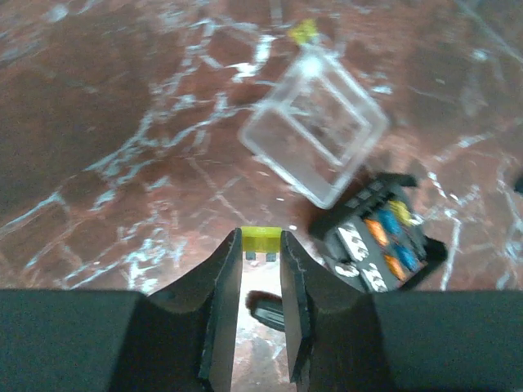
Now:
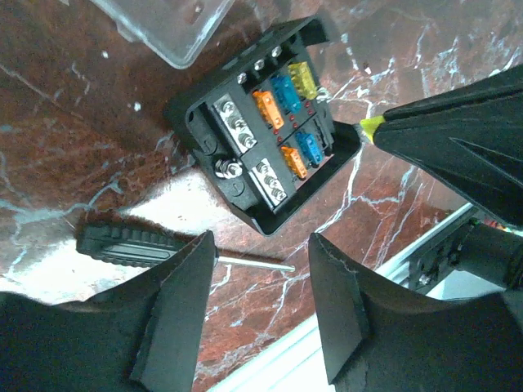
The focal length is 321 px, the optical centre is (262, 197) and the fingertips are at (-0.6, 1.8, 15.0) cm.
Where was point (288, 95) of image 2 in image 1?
[390, 223]
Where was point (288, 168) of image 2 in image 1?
[390, 272]
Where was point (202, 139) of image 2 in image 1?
[332, 249]
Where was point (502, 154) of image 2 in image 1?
out of view
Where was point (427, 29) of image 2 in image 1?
[508, 163]
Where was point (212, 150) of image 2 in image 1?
[338, 257]
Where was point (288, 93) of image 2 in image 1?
[390, 221]
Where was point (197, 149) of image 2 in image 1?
[328, 256]
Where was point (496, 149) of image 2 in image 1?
out of view
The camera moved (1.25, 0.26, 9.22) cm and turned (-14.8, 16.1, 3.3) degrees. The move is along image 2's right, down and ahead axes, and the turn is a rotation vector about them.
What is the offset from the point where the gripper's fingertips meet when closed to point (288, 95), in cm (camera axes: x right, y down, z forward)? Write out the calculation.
In image 1: (390, 223)
Lens distortion: small
With the camera's turn undone = (390, 223) rotated by (14.8, -16.1, -3.3) degrees = (293, 135)
Parallax in y = 135 − 95 = 40 px
Pixels from centre = 135 − 197 = -62 px
Depth = (focal length × move down − pixels from centre × move ahead) ÷ parallax = (321 × 0.26 − (-62) × 9.22) ÷ 40 = (83.46 − (-571.64)) ÷ 40 = 655.1 ÷ 40 = 16.4 cm
Right of the camera = (x − centre x) × depth ÷ focal length = (288 − 262) × 16.4 ÷ 321 = 1.3 cm
Down from the camera = (y − centre y) × depth ÷ focal length = (95 − 197) × 16.4 ÷ 321 = -5.2 cm
From the fingertips = (right, down, depth) − fingertips = (1.3, -5.2, 16.4) − (-0.6, 1.8, 15.0) = (1.9, -7.0, 1.4) cm
Between the fingers? no
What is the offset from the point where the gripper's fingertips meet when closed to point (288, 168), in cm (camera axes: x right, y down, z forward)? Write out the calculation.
In image 1: (390, 272)
Lens distortion: small
With the camera's turn undone = (390, 272) rotated by (14.8, -16.1, -3.3) degrees = (293, 181)
Parallax in y = 181 − 168 = 13 px
Pixels from centre = 181 − 197 = -16 px
Depth = (focal length × move down − pixels from centre × move ahead) ÷ parallax = (321 × 0.26 − (-16) × 9.22) ÷ 13 = (83.46 − (-147.52)) ÷ 13 = 230.98 ÷ 13 = 17.8 cm
Right of the camera = (x − centre x) × depth ÷ focal length = (288 − 262) × 17.8 ÷ 321 = 1.4 cm
Down from the camera = (y − centre y) × depth ÷ focal length = (168 − 197) × 17.8 ÷ 321 = -1.6 cm
From the fingertips = (right, down, depth) − fingertips = (1.4, -1.6, 17.8) − (-0.6, 1.8, 15.0) = (2.0, -3.4, 2.8) cm
Between the fingers? no
